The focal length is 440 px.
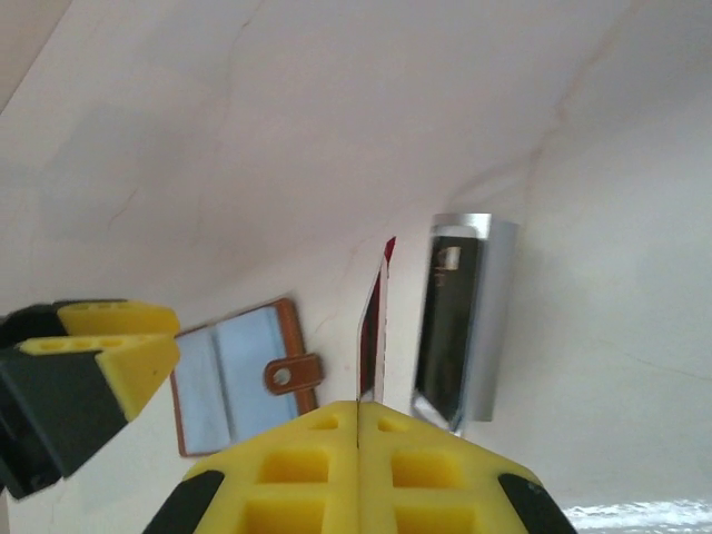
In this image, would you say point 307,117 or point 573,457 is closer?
point 573,457

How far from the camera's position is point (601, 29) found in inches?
8.02

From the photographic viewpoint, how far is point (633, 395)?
194 mm

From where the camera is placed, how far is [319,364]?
298 mm

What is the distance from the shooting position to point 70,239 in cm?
52.5

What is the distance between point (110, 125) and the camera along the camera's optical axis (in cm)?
47.5

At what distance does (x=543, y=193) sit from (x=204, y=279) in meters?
0.275

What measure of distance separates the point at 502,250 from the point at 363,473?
0.564ft

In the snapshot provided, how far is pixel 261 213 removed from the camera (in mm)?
333

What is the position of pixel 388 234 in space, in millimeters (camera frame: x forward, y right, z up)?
(269, 21, 20)

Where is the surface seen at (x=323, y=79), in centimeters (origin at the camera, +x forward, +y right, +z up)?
(30.0, -2.1, 12.9)

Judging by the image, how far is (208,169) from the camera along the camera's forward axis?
0.371 meters

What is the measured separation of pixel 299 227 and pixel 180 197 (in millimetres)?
149

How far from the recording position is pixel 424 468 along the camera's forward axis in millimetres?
72

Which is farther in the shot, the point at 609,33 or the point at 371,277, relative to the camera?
the point at 371,277

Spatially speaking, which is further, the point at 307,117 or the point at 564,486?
the point at 307,117

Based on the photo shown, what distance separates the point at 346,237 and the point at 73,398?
0.561ft

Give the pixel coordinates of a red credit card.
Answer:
(376,317)
